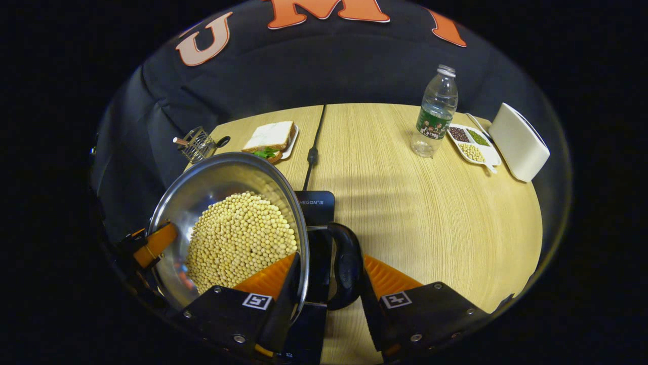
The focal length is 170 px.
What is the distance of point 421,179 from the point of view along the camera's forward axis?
0.270 m

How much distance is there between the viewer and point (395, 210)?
9.70 inches

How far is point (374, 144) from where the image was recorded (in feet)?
1.113

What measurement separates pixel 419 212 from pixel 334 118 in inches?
13.90

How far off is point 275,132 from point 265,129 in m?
0.047

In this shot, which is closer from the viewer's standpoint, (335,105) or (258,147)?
(258,147)

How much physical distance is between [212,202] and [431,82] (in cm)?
41.8

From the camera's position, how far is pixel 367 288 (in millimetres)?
86

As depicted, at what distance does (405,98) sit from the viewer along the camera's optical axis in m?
0.460

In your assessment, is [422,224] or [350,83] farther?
[350,83]

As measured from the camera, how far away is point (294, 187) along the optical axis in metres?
0.296

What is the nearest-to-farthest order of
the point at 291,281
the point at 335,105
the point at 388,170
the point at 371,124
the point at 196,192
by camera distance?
the point at 291,281 → the point at 196,192 → the point at 388,170 → the point at 371,124 → the point at 335,105

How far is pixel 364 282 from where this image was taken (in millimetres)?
93

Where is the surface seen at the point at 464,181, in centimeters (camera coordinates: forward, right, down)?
(24.5, 29.2, -1.2)

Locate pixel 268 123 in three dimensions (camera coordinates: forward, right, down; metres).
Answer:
(0.465, -0.182, -0.230)

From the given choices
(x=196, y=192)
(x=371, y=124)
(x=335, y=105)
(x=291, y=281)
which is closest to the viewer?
(x=291, y=281)

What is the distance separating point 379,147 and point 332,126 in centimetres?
14.5

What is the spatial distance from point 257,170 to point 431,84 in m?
0.304

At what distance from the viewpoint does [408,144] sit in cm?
32.8

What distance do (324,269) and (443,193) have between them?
0.253 metres

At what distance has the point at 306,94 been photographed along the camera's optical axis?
0.498 metres

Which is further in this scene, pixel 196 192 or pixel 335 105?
pixel 335 105

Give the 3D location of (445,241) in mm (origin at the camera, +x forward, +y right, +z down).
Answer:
(195, 195, 101)
